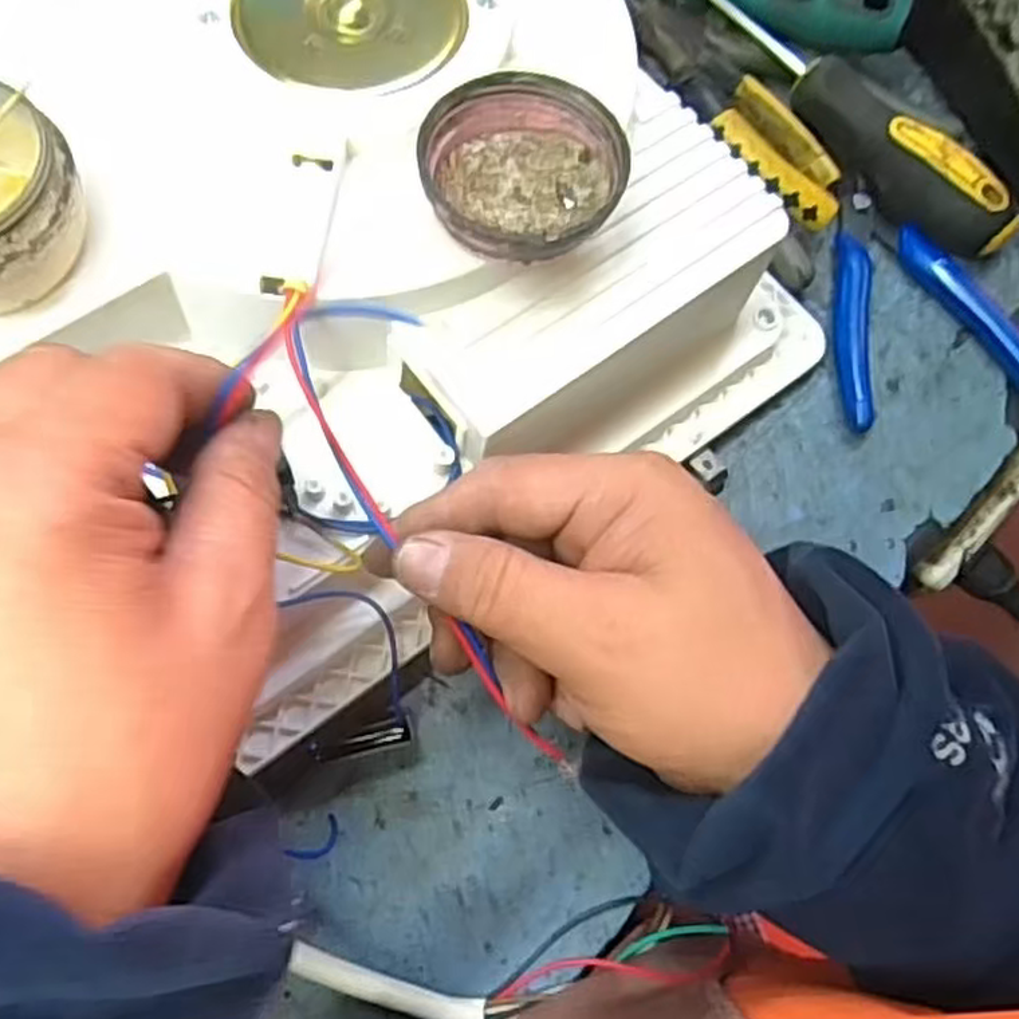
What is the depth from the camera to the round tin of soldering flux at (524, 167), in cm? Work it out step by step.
Edge pixels: (416, 163), (631, 163)
Real size across the line of sight ≈ 6.7 cm
Apparent size = 631 - 416 = 215 px
Focal length ≈ 900 px
Depth = focal length · real size / apparent size = 900 · 6.7 / 215 = 28.0 cm
